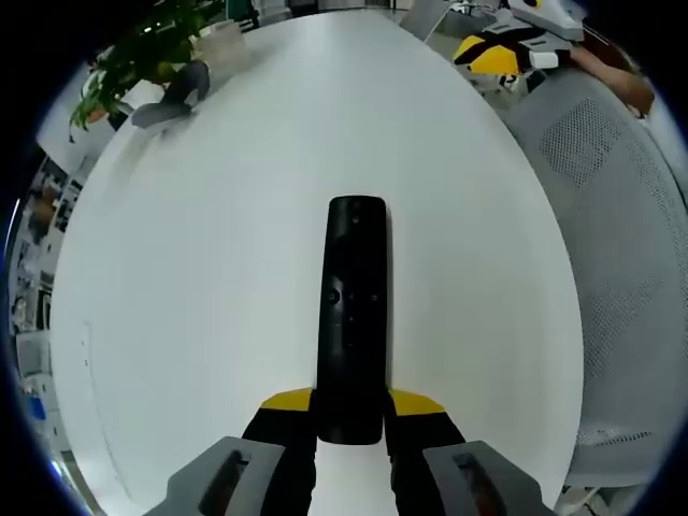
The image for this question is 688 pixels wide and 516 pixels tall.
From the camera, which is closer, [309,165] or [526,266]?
[526,266]

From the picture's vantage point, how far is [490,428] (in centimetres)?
11.4

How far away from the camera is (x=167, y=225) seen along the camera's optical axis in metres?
0.169

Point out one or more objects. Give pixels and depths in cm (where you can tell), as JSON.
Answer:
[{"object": "grey mesh chair", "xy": [624, 247]}, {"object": "white round table", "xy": [215, 269], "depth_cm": 15.3}, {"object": "long black remote control", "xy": [352, 312], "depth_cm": 12.1}]

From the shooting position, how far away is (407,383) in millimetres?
128

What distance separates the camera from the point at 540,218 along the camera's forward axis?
6.02 inches

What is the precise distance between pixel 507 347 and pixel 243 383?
0.609ft

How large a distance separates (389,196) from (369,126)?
0.291 ft

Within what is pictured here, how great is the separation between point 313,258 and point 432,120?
187 mm

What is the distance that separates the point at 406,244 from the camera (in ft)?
0.496

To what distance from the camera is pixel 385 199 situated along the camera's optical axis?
16.1cm

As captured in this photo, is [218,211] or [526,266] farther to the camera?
[218,211]

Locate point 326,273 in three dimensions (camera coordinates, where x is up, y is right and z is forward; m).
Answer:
(0.001, -0.017, 0.129)

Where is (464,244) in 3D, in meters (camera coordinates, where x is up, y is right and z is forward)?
(0.023, 0.078, 0.150)

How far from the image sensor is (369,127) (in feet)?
0.605

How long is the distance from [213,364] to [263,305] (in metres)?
0.063

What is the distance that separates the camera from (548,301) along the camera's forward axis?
13.4cm

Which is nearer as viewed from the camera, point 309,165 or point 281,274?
point 281,274
